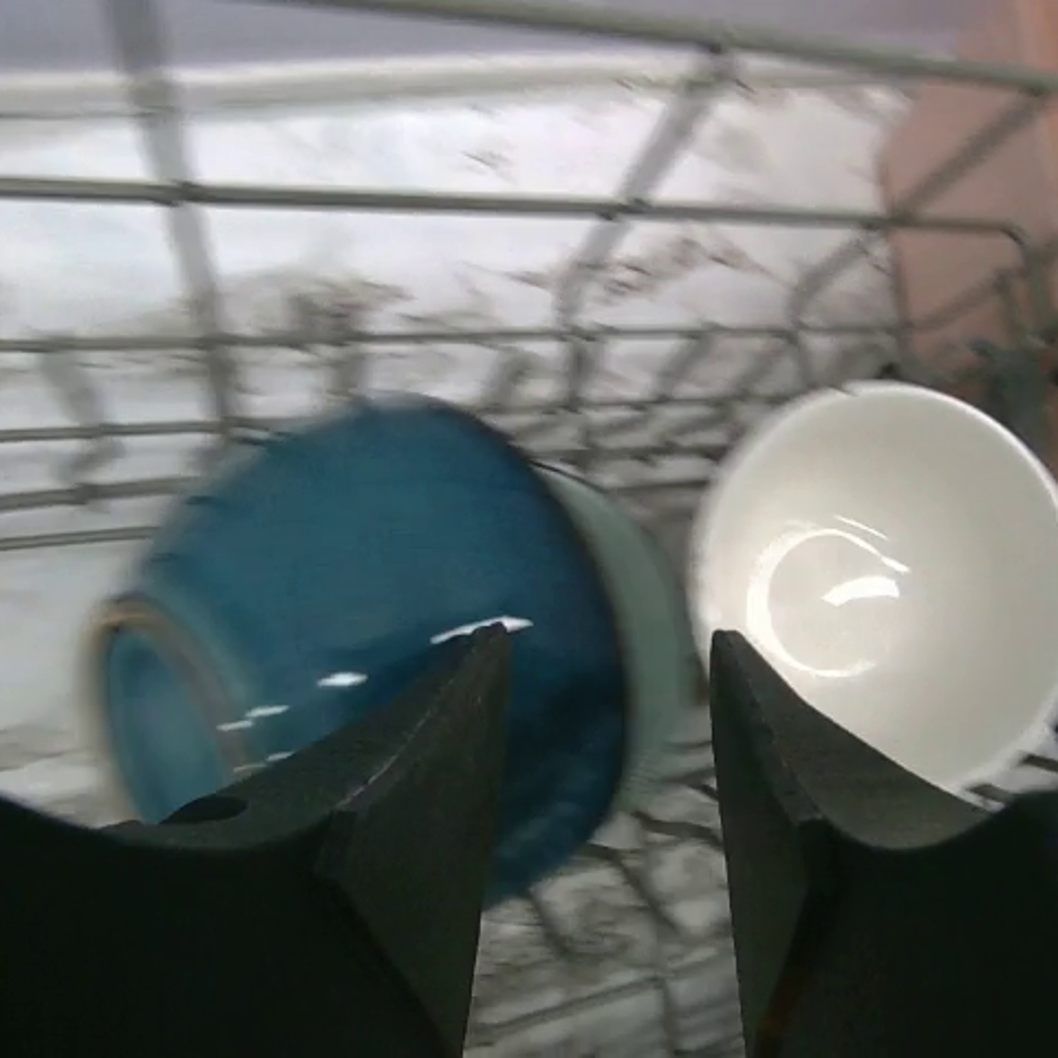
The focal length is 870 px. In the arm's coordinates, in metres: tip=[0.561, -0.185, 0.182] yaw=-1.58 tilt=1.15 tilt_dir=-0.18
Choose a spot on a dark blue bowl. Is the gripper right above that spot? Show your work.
Dark blue bowl: at (303, 585)
Where the gripper would land: (586, 656)
Error right in the picture ≈ -0.050 m
Error up in the picture ≈ 0.010 m
Picture right, in the arm's axes = (cos(yaw), sin(yaw)) = (cos(-1.58), sin(-1.58)) = (-0.009, -1.000)
Picture up, in the arm's axes = (-sin(yaw), cos(yaw)) = (1.000, -0.009)
Move = error right × picture right + error up × picture up = -0.050 × (-0.009, -1.000) + 0.010 × (1.000, -0.009) = (0.010, 0.050) m
Target = tip + move = (0.561, -0.185) + (0.010, 0.050) = (0.571, -0.135) m
Length of the move = √(0.010² + 0.050²) = 0.051 m
Lined up (within 0.02 m)? 0.051 ≥ 0.02, so no
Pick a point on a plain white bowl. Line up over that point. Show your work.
Plain white bowl: at (887, 541)
Where the gripper would land: (586, 656)
Error right in the picture ≈ 0.129 m
Error up in the picture ≈ 0.051 m
Picture right, in the arm's axes = (cos(yaw), sin(yaw)) = (cos(-1.58), sin(-1.58)) = (-0.009, -1.000)
Picture up, in the arm's axes = (-sin(yaw), cos(yaw)) = (1.000, -0.009)
Move = error right × picture right + error up × picture up = 0.129 × (-0.009, -1.000) + 0.051 × (1.000, -0.009) = (0.050, -0.129) m
Target = tip + move = (0.561, -0.185) + (0.050, -0.129) = (0.611, -0.314) m
Length of the move = √(0.050² + (-0.129)²) = 0.138 m
Lined up before moving (within 0.02 m)? 0.138 ≥ 0.02, so no
